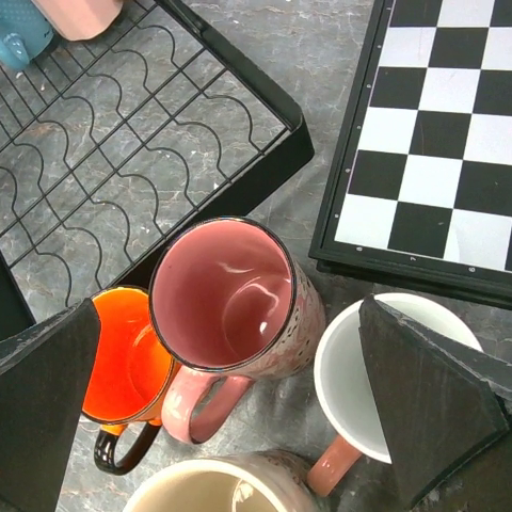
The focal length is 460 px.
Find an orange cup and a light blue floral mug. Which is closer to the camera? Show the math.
Orange cup: pixel (136, 368), depth ≈ 34.2 cm
Light blue floral mug: pixel (6, 21), depth ≈ 45.5 cm
Depths: 34.2 < 45.5
Answer: orange cup
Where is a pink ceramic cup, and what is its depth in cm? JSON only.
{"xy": [236, 304], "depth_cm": 34.0}
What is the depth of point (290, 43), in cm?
42.8
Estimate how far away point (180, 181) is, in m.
0.397
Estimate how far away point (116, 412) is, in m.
0.308
